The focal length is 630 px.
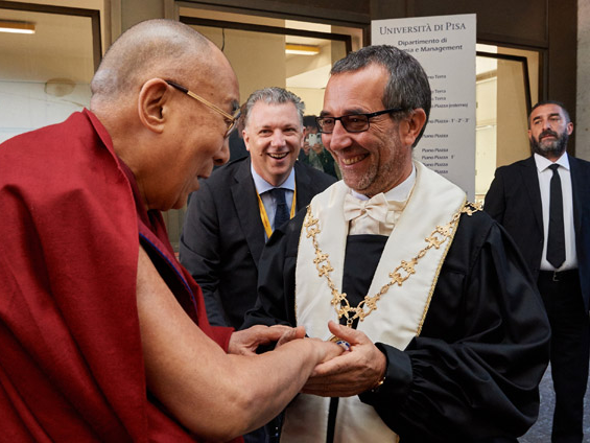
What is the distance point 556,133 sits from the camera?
457cm

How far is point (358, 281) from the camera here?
1.94 m

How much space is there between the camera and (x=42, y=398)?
3.58 ft

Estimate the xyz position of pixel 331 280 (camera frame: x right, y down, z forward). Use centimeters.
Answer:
(11, 18, 194)

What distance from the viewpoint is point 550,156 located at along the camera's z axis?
451 cm

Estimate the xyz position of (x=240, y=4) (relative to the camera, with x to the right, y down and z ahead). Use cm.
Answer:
(-51, -205, 596)

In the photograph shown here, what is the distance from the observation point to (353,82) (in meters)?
1.90

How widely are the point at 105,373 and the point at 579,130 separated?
8.75m

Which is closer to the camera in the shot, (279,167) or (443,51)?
(279,167)

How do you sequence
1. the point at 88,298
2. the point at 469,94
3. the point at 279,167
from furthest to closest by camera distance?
1. the point at 469,94
2. the point at 279,167
3. the point at 88,298

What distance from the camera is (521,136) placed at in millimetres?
8246

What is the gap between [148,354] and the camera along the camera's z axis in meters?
1.11

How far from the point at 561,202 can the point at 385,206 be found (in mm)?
2773

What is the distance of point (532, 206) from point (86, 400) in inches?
150

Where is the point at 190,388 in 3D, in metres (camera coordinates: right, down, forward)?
(-0.18, 0.30, 1.12)

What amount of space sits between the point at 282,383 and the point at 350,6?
19.4 ft

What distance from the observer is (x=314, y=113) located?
6.28m

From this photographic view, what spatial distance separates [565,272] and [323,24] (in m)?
3.71

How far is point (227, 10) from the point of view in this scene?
593cm

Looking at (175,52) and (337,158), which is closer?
(175,52)

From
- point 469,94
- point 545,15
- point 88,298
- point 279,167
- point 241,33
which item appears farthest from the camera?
point 545,15

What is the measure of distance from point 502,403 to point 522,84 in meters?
7.36

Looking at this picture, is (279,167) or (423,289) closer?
(423,289)
